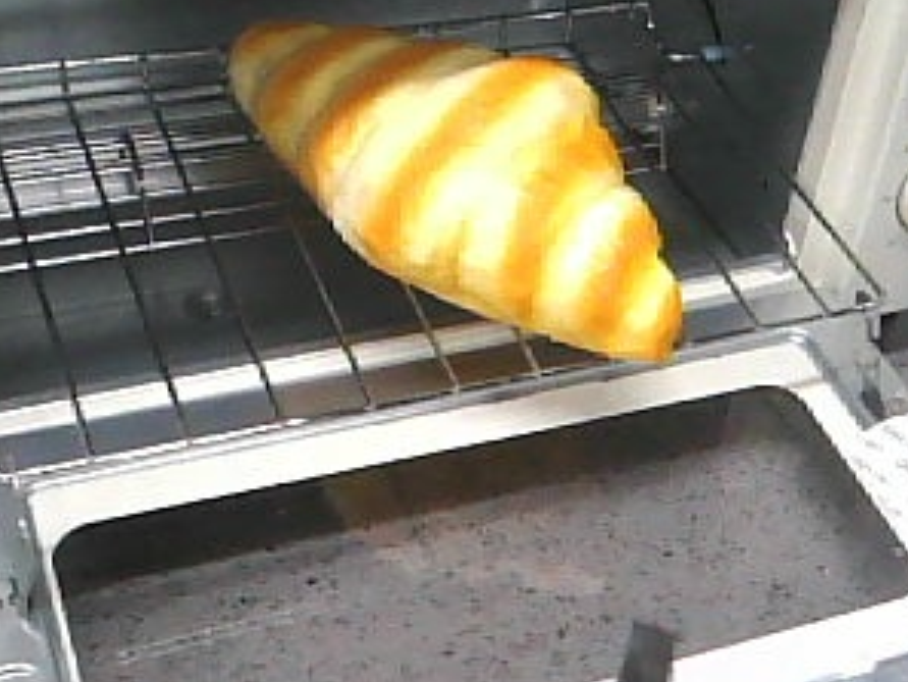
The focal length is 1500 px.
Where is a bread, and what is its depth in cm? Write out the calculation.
Location: (463, 163)
Opposite edges: (423, 288), (500, 56)
Apparent span = √((500 − 423)² + (288 − 56)²) = 244 px
Actual span ≈ 6.5 cm
Depth = focal length × actual span ÷ apparent span = 1500 × 6.5 ÷ 244 = 40.0 cm
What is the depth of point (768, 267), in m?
0.492
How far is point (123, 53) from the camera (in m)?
0.525
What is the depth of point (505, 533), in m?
0.454
